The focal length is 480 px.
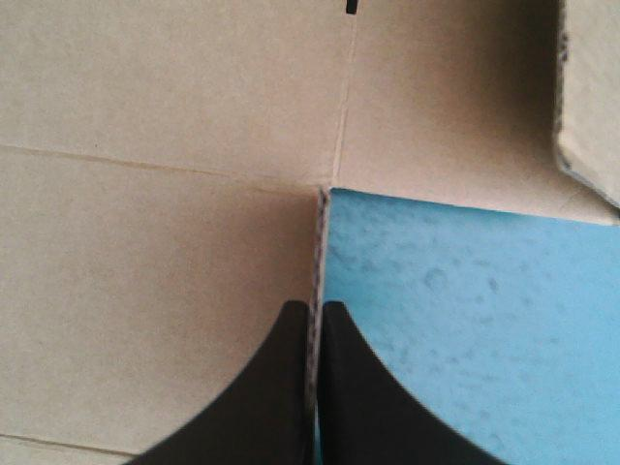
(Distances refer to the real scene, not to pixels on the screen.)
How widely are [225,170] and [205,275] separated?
0.041 metres

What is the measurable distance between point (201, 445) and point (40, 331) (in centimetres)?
14.7

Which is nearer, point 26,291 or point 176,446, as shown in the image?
point 176,446

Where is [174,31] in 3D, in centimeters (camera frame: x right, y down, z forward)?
(-5.2, -6.9, 18.6)

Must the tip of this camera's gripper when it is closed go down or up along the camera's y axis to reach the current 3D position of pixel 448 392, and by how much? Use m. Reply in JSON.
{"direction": "down", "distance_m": 0.041}

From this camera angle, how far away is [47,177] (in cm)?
18.0

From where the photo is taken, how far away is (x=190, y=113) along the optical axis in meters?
0.185

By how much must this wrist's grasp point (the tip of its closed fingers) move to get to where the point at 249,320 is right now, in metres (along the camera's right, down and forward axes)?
(-0.024, 0.010, 0.062)

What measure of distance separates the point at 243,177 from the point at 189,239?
32 mm

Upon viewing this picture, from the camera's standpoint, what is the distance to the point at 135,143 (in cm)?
18.3

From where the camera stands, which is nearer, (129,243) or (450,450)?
(450,450)

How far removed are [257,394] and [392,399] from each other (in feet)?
0.071

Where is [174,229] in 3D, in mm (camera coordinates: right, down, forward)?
(-51, 7, 184)

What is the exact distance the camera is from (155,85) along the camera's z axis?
184 mm

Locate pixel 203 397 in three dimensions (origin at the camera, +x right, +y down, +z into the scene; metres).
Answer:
(-0.040, 0.071, 0.183)

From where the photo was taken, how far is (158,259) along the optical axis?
0.600 feet

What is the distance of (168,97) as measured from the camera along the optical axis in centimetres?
18.5

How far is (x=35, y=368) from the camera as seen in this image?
180 mm

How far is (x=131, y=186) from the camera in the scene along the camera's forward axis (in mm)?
183

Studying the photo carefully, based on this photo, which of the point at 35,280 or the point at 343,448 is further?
the point at 35,280

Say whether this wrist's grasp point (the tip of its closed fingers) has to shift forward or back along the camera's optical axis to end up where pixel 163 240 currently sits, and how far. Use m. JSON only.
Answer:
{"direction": "forward", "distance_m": 0.061}

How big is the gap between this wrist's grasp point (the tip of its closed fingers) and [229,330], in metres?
0.071

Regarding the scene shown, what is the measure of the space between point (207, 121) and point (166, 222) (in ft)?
0.138

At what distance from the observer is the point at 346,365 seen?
87mm
